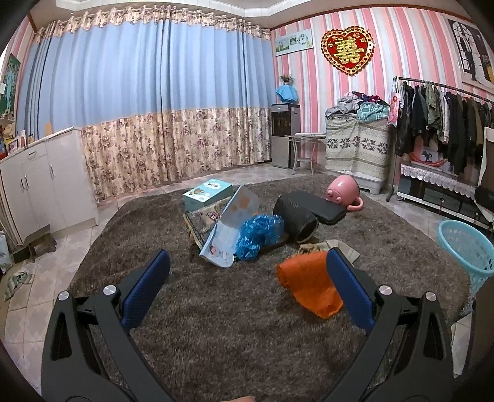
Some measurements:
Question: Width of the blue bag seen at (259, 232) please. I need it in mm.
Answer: My estimate is 55 millimeters.

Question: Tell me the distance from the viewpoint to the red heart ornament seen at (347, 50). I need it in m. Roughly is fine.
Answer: Somewhere near 1.75 meters.

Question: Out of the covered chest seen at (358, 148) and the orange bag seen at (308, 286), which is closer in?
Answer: The orange bag is closer to the camera.

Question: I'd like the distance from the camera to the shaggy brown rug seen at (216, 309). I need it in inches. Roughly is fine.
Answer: It's 8 inches away.

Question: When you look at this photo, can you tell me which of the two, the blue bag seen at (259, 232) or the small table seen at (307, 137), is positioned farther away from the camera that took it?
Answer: That would be the small table.

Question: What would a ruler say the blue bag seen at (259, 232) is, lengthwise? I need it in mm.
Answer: I make the blue bag seen at (259, 232) about 95 millimeters.

